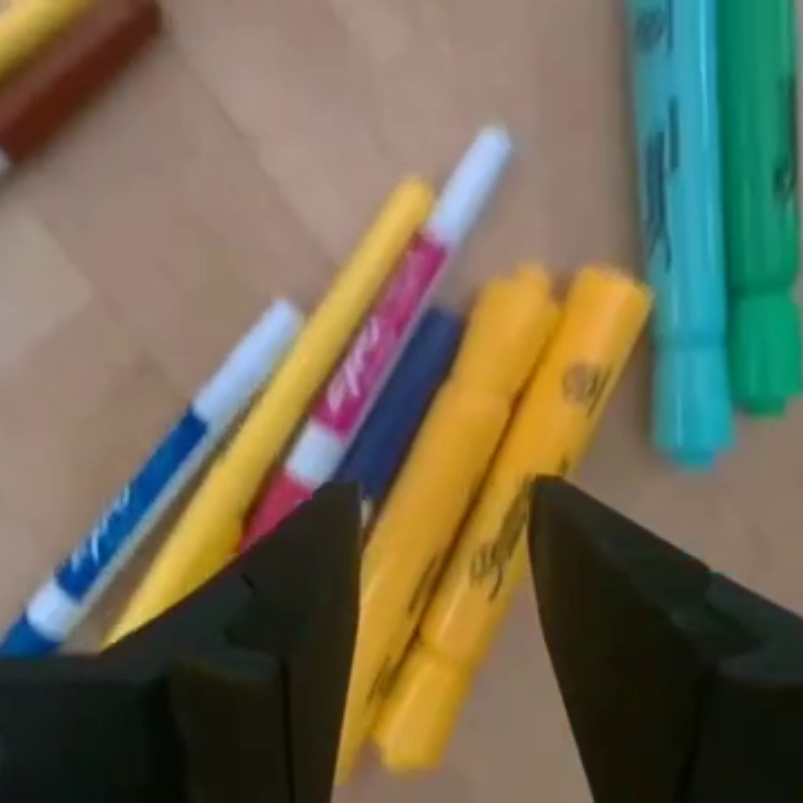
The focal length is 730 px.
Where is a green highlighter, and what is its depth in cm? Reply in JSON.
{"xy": [757, 47], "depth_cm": 15.6}
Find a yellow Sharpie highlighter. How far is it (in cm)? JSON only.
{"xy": [514, 311], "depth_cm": 16.1}
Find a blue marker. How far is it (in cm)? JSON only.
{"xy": [59, 605], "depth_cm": 16.0}
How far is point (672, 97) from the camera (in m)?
0.16
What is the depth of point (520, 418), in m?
0.16
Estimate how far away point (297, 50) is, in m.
0.17
